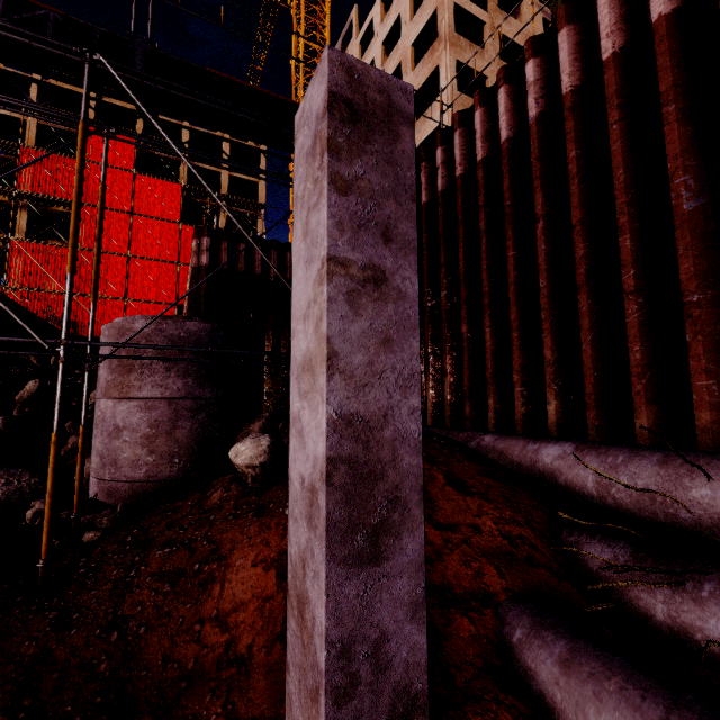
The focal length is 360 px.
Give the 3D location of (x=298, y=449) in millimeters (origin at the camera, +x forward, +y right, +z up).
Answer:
(2148, -366, -534)

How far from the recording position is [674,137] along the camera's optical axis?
3609 millimetres

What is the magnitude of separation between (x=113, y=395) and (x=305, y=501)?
21.4ft

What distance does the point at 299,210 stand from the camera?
2.36 m

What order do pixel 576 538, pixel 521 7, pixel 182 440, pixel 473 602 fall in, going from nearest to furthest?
pixel 473 602
pixel 576 538
pixel 182 440
pixel 521 7

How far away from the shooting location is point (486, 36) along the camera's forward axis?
78.5ft

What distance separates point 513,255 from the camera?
17.4 ft

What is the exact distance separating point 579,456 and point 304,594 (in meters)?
3.05

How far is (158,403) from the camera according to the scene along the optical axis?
6703 mm

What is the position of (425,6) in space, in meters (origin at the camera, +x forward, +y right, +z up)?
(24.06, 4.40, 23.65)

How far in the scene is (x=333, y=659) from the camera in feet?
5.59

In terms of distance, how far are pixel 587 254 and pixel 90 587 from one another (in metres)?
6.86

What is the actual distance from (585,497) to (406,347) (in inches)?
112

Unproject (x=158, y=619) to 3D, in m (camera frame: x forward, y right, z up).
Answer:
(3.48, -1.95, -2.51)

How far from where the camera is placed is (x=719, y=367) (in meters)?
3.29

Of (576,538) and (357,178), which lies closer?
(357,178)

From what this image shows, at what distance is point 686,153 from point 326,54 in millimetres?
3739

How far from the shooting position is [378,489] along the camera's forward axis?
1.90 m

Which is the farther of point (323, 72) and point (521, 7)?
point (521, 7)

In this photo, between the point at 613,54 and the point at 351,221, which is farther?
the point at 613,54

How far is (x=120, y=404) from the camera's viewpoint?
674 cm

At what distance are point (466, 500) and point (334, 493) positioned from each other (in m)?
2.39

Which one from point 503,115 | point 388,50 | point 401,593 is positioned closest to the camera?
point 401,593
